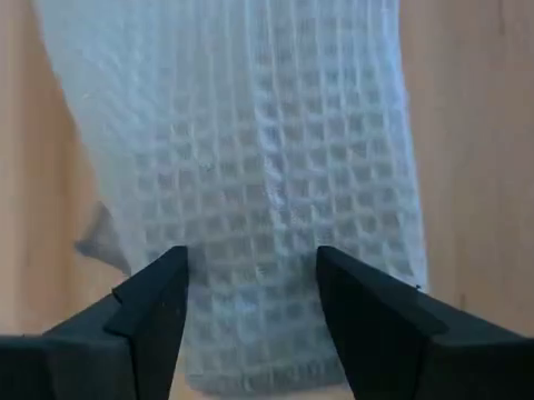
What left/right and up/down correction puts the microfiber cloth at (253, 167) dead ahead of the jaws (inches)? 0.0 to the left, 1.1 up
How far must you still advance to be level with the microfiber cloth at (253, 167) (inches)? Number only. 0.3
